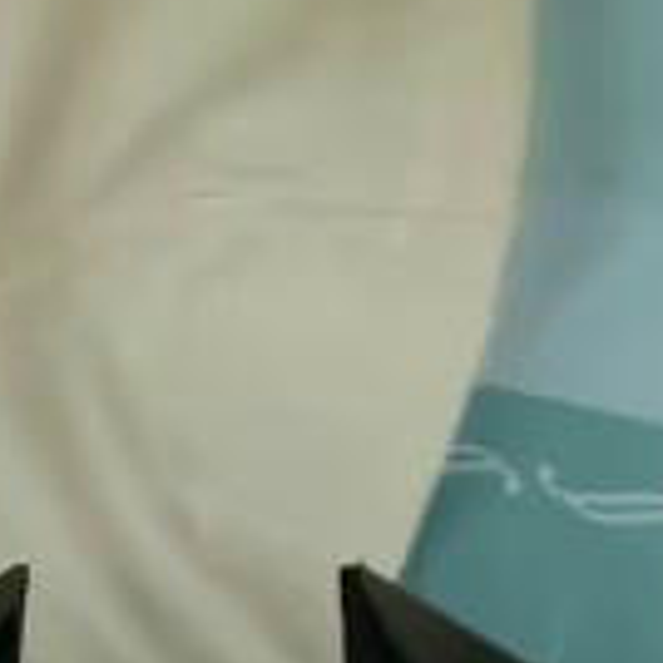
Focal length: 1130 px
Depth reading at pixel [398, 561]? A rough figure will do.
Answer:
251 millimeters
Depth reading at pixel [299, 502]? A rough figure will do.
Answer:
253 millimeters
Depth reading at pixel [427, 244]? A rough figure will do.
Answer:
212 millimeters
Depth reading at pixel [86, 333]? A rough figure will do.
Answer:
247 millimeters
